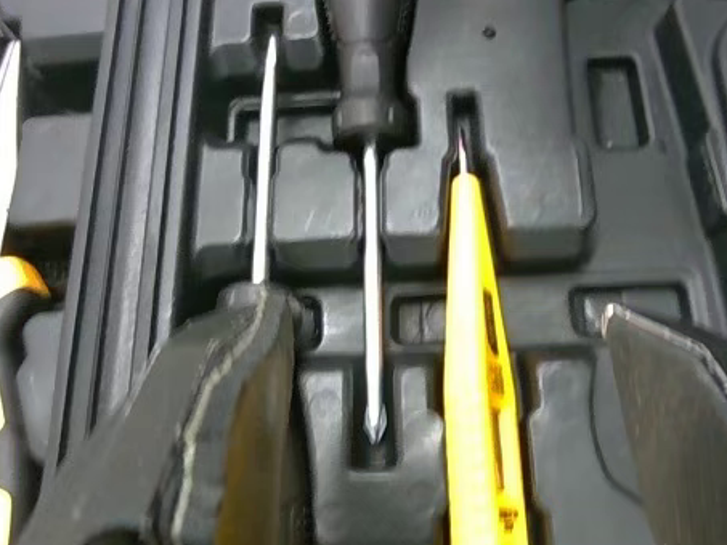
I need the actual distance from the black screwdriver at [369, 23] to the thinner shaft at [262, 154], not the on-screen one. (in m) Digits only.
0.042

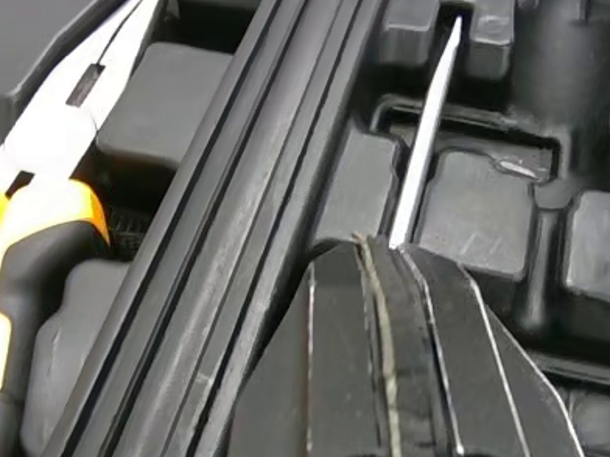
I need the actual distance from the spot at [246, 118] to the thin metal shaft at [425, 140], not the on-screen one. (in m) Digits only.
0.037

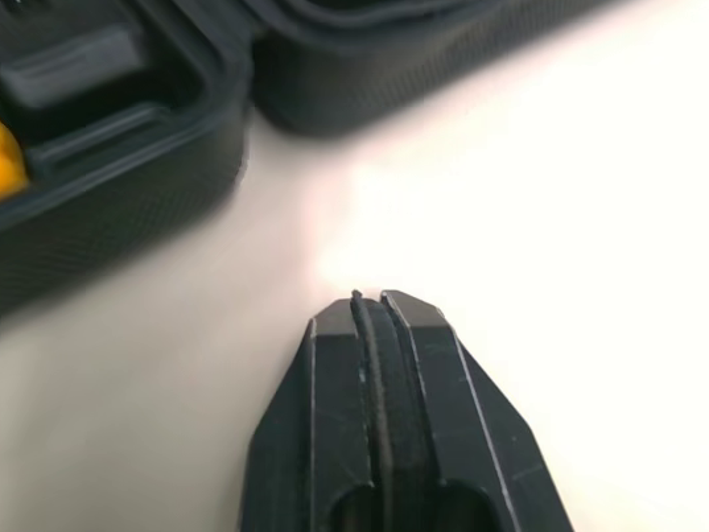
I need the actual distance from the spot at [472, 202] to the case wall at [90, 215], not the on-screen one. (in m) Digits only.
0.079

